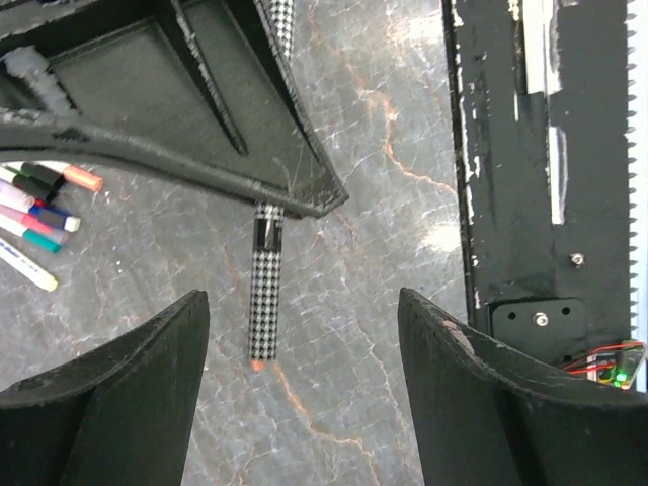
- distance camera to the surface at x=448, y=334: 0.10 m
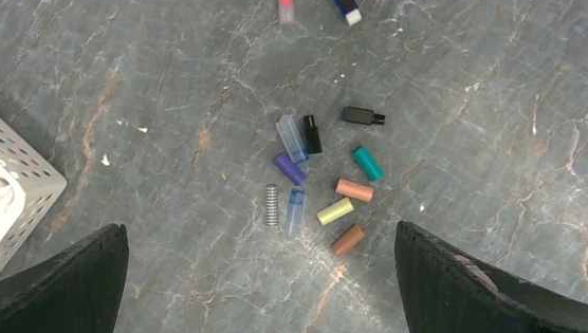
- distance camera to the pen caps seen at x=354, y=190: 0.39 m
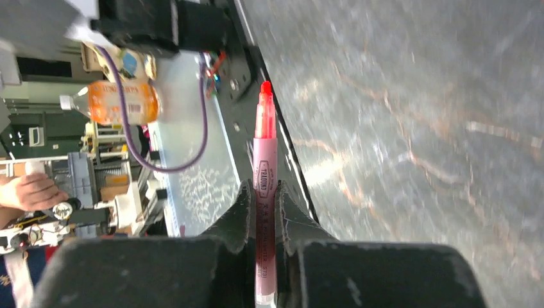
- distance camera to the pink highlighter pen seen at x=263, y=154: 0.12 m
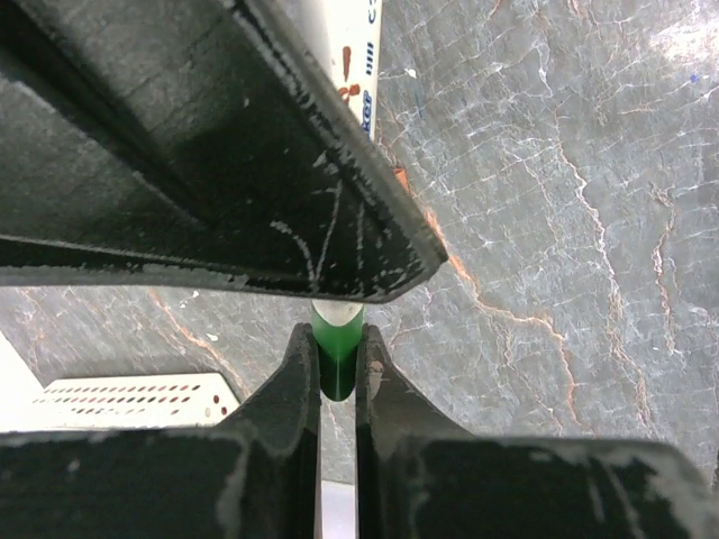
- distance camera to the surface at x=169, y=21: 0.05 m
